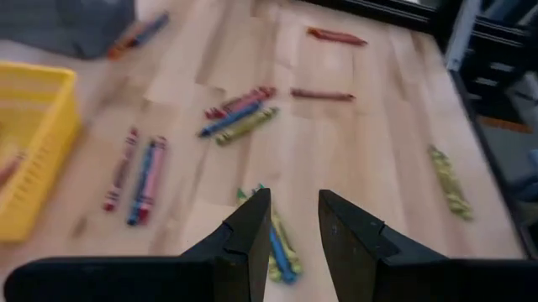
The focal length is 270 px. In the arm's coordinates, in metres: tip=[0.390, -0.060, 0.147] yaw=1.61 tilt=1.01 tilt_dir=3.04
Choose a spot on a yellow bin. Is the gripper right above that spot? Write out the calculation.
Yellow bin: at (39, 108)
Spot straight below the gripper: (246, 281)
Error right in the picture ≈ -0.215 m
Error up in the picture ≈ 0.145 m
Picture right, in the arm's axes = (cos(yaw), sin(yaw)) = (cos(1.61), sin(1.61)) = (-0.039, 0.999)
Picture up, in the arm's axes = (-sin(yaw), cos(yaw)) = (-0.999, -0.039)
Move = error right × picture right + error up × picture up = -0.215 × (-0.039, 0.999) + 0.145 × (-0.999, -0.039) = (-0.136, -0.220) m
New position = tip + move = (0.390, -0.060) + (-0.136, -0.220) = (0.254, -0.280) m
Distance to move = √((-0.136)² + (-0.220)²) = 0.259 m
Lined up (within 0.02 m)? 0.259 ≥ 0.02, so no
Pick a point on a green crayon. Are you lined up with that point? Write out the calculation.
Green crayon: at (245, 126)
Spot straight below the gripper: (246, 281)
Error right in the picture ≈ -0.012 m
Error up in the picture ≈ 0.165 m
Picture right, in the arm's axes = (cos(yaw), sin(yaw)) = (cos(1.61), sin(1.61)) = (-0.039, 0.999)
Picture up, in the arm's axes = (-sin(yaw), cos(yaw)) = (-0.999, -0.039)
Move = error right × picture right + error up × picture up = -0.012 × (-0.039, 0.999) + 0.165 × (-0.999, -0.039) = (-0.164, -0.018) m
New position = tip + move = (0.390, -0.060) + (-0.164, -0.018) = (0.226, -0.078) m
Distance to move = √((-0.164)² + (-0.018)²) = 0.165 m
Lined up (within 0.02 m)? 0.165 ≥ 0.02, so no
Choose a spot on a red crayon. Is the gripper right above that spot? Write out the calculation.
Red crayon: at (131, 139)
Spot straight below the gripper: (246, 281)
Error right in the picture ≈ -0.126 m
Error up in the picture ≈ 0.127 m
Picture right, in the arm's axes = (cos(yaw), sin(yaw)) = (cos(1.61), sin(1.61)) = (-0.039, 0.999)
Picture up, in the arm's axes = (-sin(yaw), cos(yaw)) = (-0.999, -0.039)
Move = error right × picture right + error up × picture up = -0.126 × (-0.039, 0.999) + 0.127 × (-0.999, -0.039) = (-0.122, -0.131) m
New position = tip + move = (0.390, -0.060) + (-0.122, -0.131) = (0.268, -0.191) m
Distance to move = √((-0.122)² + (-0.131)²) = 0.179 m
Lined up (within 0.02 m)? 0.179 ≥ 0.02, so no
